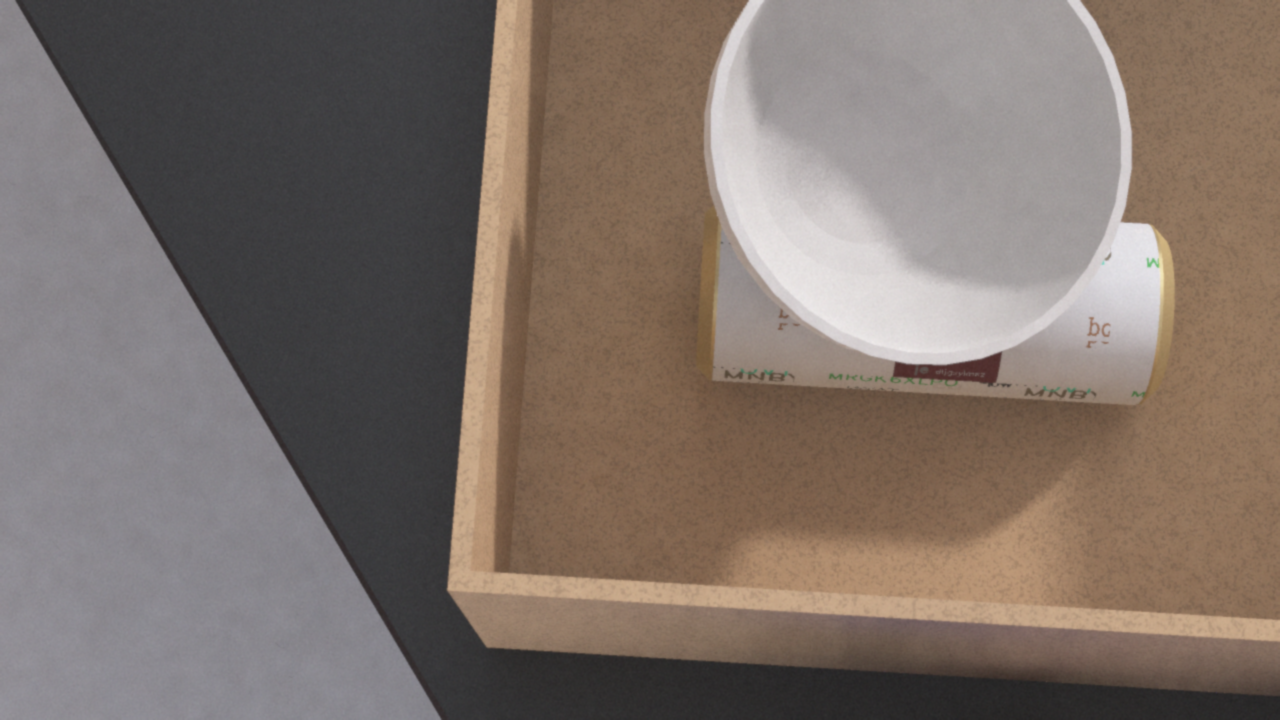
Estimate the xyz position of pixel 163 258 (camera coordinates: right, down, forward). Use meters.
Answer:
(-0.350, -0.075, 1.594)

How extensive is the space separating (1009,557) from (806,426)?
0.07 metres

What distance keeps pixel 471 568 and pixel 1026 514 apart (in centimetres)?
19.6

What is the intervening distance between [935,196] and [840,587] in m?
0.12

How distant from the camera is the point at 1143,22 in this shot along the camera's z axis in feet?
2.25

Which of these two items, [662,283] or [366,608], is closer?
[662,283]

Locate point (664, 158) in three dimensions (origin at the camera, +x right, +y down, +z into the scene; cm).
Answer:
(0.8, -6.3, 67.6)

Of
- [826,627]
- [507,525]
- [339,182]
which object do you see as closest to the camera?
[826,627]

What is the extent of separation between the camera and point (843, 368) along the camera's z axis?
2.037ft

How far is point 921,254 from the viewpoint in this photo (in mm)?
611

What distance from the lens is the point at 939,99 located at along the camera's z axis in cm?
61.5

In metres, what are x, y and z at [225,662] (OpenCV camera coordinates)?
(-0.291, 0.212, 1.521)

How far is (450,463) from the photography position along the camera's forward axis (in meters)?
0.66

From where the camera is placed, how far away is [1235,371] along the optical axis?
65.8 centimetres

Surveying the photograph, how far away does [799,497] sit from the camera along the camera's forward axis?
2.132 ft

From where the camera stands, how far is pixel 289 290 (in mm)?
670

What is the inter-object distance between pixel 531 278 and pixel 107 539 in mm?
956

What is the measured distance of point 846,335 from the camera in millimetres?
555

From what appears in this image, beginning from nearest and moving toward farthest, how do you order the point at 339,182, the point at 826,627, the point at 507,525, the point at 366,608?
the point at 826,627, the point at 507,525, the point at 339,182, the point at 366,608

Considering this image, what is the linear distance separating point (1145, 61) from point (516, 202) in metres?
0.22

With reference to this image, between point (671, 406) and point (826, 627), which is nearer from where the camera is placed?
point (826, 627)

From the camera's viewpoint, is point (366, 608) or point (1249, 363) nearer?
point (1249, 363)

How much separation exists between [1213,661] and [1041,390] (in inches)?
3.81
